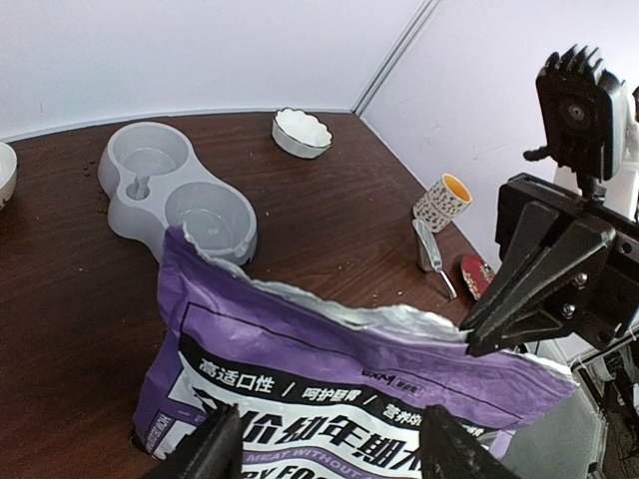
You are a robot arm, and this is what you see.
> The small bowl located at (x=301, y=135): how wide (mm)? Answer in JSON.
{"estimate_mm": 131}
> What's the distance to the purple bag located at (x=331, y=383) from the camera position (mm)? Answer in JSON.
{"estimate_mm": 149}
